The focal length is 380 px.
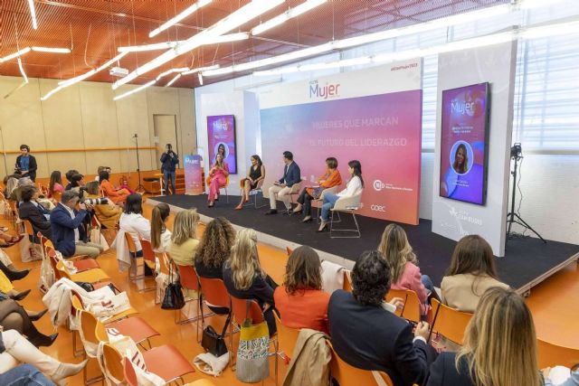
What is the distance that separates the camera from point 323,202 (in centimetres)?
650

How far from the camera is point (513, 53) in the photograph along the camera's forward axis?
4496 millimetres

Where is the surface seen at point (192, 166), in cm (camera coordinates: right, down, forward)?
(-279, -75, 1080)

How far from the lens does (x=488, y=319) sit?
1.38m

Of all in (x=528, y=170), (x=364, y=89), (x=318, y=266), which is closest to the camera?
(x=318, y=266)

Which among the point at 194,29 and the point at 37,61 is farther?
the point at 37,61

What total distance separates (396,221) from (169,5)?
5332mm

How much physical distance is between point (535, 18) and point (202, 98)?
8000 mm

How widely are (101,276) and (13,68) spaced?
33.1ft

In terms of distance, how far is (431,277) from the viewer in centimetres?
420

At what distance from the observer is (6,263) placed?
4738mm

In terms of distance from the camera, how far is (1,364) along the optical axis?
2119 millimetres

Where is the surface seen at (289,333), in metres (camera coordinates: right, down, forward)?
(0.00, 0.81, 2.19)

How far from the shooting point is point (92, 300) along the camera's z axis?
3.18 meters

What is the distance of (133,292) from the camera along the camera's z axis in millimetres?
4719

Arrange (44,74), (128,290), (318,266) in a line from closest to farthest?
(318,266)
(128,290)
(44,74)

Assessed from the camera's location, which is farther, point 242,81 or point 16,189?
point 242,81

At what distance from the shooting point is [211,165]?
10266mm

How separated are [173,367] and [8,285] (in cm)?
245

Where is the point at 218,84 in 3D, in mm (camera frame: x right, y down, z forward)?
(-2624, -4012, 13898)

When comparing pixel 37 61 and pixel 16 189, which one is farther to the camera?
pixel 37 61

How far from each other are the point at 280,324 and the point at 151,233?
251cm

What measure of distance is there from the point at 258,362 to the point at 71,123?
12.9m
